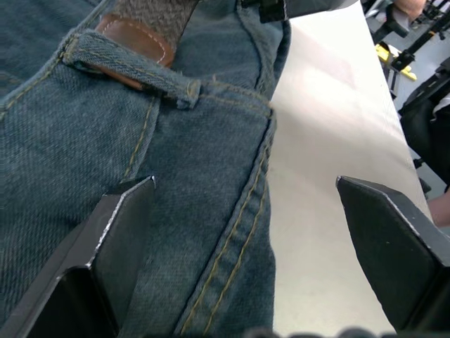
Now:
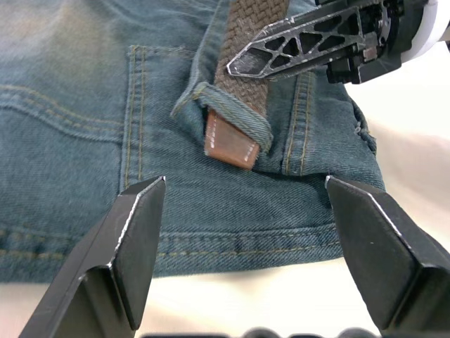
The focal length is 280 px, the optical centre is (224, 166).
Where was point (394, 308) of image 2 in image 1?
on the gripper
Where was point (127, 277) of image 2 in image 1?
on the gripper
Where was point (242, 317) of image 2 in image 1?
out of view
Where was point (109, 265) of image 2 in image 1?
on the gripper
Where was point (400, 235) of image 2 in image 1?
on the gripper
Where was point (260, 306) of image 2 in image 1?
out of view
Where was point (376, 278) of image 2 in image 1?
on the gripper
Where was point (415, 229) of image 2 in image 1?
on the gripper
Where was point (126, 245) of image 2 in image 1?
on the gripper
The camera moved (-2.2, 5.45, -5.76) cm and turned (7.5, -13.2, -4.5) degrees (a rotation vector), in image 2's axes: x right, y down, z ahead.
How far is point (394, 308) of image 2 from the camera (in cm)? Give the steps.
Same point in image 1: it moves with the camera, so can't triangulate
Estimated depth ≈ 6.6 cm
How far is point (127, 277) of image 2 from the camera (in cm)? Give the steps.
Same point in image 1: it moves with the camera, so can't triangulate
Estimated depth ≈ 6.5 cm
